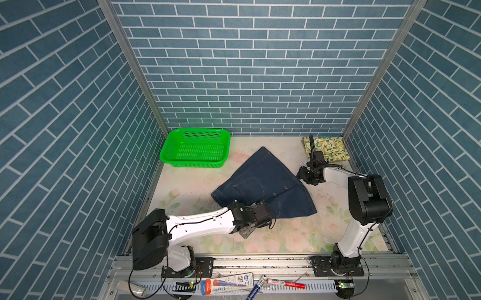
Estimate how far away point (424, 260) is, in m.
0.704
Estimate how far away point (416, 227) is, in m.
0.738
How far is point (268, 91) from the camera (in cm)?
102.2
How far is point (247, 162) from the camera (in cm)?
109.5
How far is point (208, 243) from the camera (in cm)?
81.5
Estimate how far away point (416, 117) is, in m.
0.738
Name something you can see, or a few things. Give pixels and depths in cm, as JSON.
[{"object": "green plastic basket", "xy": [182, 148], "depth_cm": 118.1}]
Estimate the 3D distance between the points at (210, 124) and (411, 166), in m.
1.052
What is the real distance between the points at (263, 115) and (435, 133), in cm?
77.5
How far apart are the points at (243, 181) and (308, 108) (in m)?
0.584
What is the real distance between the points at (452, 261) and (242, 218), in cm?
71.1
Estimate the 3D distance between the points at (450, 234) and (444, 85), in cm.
50.3
